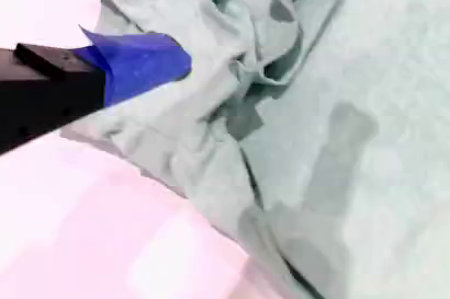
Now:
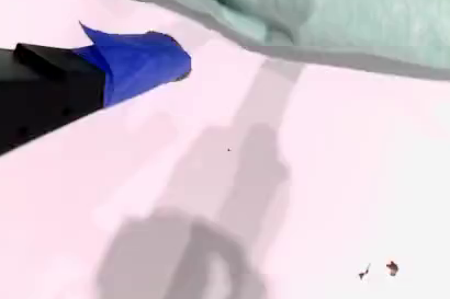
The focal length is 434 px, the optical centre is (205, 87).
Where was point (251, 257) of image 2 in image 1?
out of view
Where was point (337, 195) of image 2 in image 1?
out of view
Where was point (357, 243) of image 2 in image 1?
out of view
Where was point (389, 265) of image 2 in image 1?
out of view
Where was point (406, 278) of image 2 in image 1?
out of view
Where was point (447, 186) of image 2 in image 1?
out of view
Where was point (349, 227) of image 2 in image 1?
out of view
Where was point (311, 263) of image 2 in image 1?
out of view
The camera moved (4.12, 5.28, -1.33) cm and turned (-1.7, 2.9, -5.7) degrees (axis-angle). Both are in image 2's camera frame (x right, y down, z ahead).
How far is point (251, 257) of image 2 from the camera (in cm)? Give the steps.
Same point in image 1: out of view, so can't triangulate
Depth by eye ≈ 10.7 cm
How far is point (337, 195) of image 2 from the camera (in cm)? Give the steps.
Same point in image 1: out of view, so can't triangulate
Depth by eye ≈ 10.0 cm
